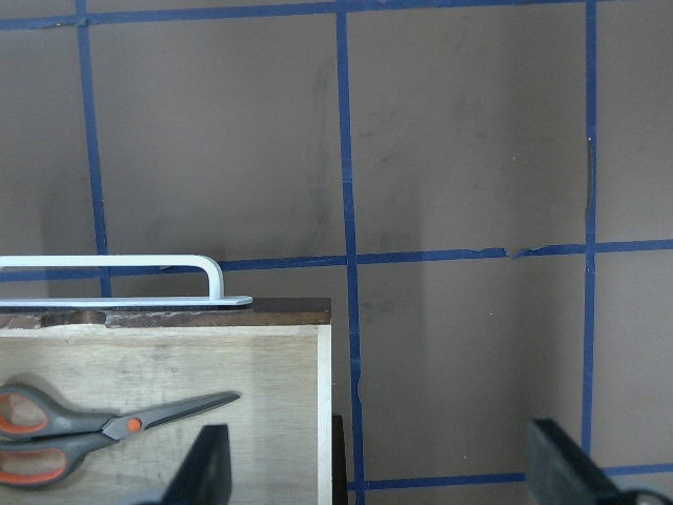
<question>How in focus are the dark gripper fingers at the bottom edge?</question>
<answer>They are blurry.</answer>
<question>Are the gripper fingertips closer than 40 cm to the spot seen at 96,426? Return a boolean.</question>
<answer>True</answer>
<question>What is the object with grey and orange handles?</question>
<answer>It is a pair of scissors.</answer>
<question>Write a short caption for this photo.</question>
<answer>A wrist camera looks down at an open wooden drawer above a grey floor marked with a grid of blue tape.</answer>
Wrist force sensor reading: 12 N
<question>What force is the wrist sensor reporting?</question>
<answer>The wrist sensor is reporting 12 N.</answer>
